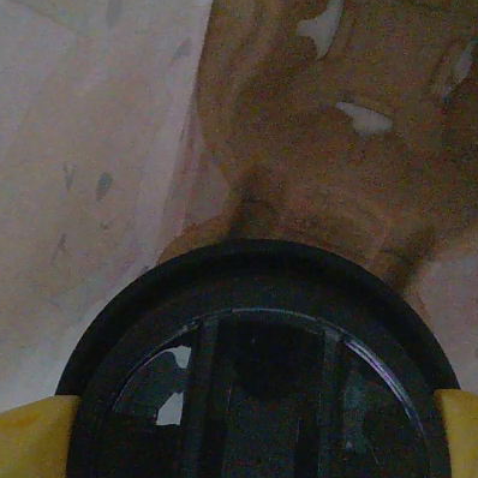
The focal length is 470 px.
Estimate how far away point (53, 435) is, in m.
0.078
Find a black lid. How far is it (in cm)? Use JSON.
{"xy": [256, 394], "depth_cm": 8.1}
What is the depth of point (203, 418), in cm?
8.0
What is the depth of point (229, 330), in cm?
8.4
